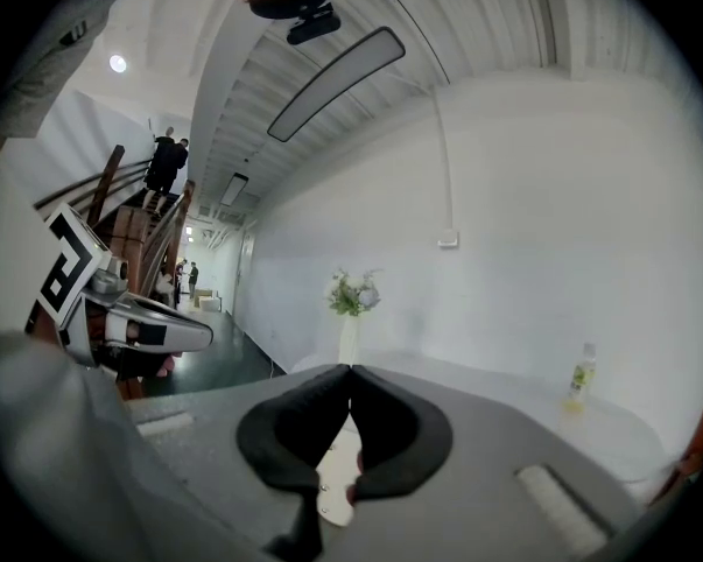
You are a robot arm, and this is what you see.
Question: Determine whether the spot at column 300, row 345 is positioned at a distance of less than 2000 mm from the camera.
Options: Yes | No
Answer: Yes

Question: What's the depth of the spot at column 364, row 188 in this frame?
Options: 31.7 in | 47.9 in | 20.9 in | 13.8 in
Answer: 47.9 in

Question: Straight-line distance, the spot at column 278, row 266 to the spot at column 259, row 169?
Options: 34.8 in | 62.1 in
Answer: 62.1 in

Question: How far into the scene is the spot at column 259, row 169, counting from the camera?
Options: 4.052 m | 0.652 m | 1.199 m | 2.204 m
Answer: 2.204 m

